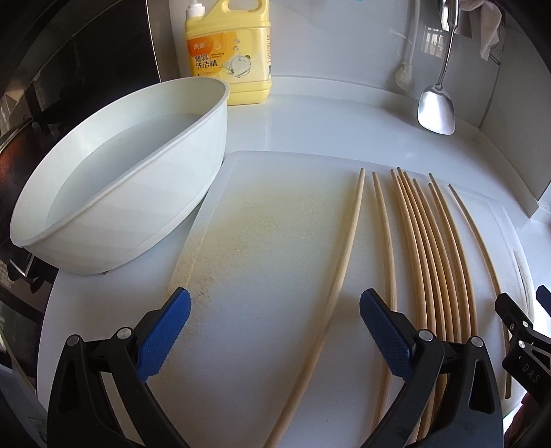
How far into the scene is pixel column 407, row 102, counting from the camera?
about 0.321 m
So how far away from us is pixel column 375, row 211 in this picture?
about 0.157 m
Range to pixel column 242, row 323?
about 0.111 m
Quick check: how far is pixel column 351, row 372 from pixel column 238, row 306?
about 0.076 m
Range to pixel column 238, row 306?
about 0.117 m
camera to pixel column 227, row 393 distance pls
about 0.086 m
